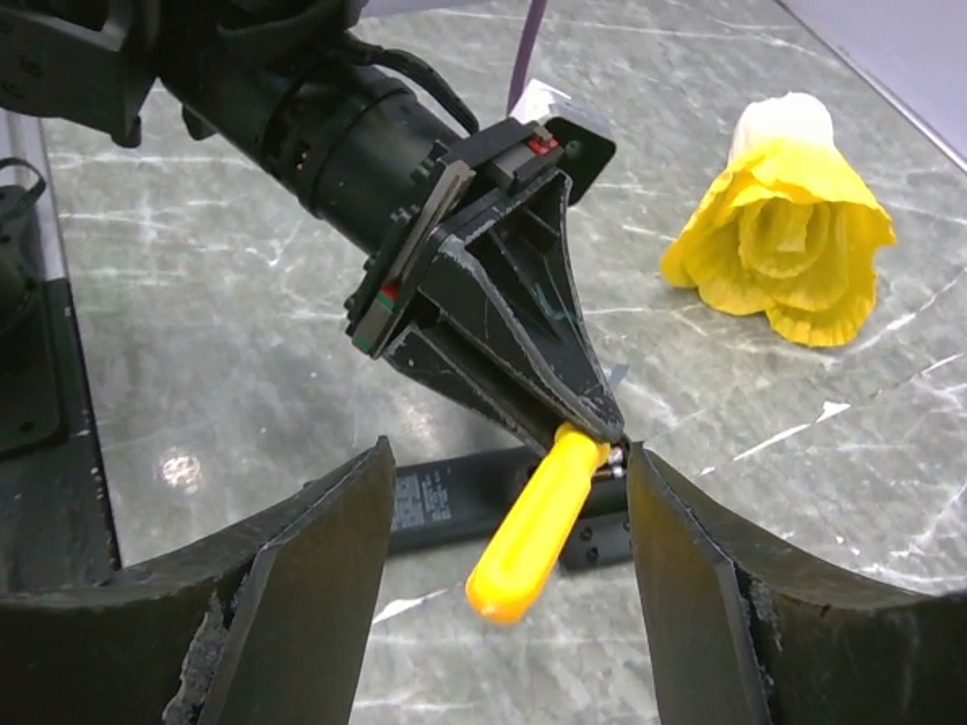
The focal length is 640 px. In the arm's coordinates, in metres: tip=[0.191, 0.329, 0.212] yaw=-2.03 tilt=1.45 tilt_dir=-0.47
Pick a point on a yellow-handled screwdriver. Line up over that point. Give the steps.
Yellow-handled screwdriver: at (513, 568)
Spot straight below the gripper: (479, 641)
Error right in the picture ≈ 0.004 m
Error up in the picture ≈ -0.019 m (measured in the arm's xy plane; from this camera angle, the point appears above the landing spot)
Picture right, in the arm's axes = (cos(yaw), sin(yaw)) = (cos(-2.03), sin(-2.03)) = (-0.443, -0.896)
Picture up, in the arm's axes = (-sin(yaw), cos(yaw)) = (0.896, -0.443)
Move = error right × picture right + error up × picture up = 0.004 × (-0.443, -0.896) + (-0.019) × (0.896, -0.443) = (-0.019, 0.005) m
Target = tip + move = (0.191, 0.329) + (-0.019, 0.005) = (0.172, 0.334) m
Length of the move = √((-0.019)² + 0.005²) = 0.01965 m
Lined up before moving (within 0.02 m)? 0.01965 < 0.02, so yes
